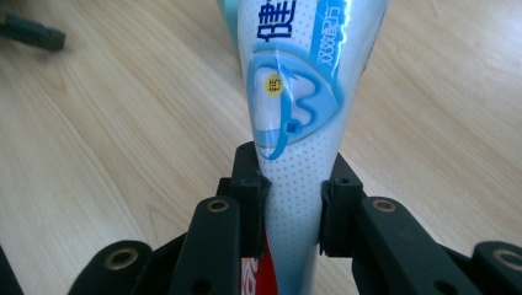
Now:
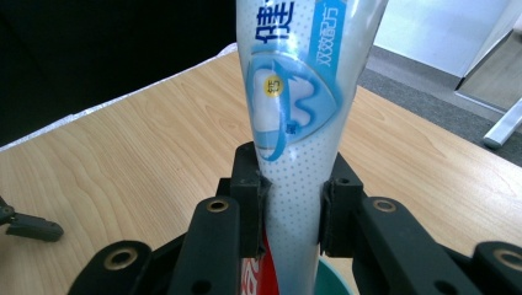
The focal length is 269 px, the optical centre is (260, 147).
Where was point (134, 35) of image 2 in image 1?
out of view
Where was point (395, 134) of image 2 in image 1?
out of view
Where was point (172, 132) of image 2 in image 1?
out of view
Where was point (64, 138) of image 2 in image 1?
out of view
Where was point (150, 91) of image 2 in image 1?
out of view
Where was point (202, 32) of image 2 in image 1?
out of view
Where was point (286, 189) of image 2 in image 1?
moved
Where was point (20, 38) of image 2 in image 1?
out of view
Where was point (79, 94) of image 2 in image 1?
out of view
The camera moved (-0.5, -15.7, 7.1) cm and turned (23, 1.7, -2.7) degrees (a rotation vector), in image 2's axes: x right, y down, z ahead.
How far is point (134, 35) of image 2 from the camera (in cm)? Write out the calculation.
Same point in image 1: out of view, so can't triangulate
Depth ~ 104.9 cm
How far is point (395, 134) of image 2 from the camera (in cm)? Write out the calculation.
Same point in image 1: out of view, so can't triangulate
Depth ~ 33.9 cm
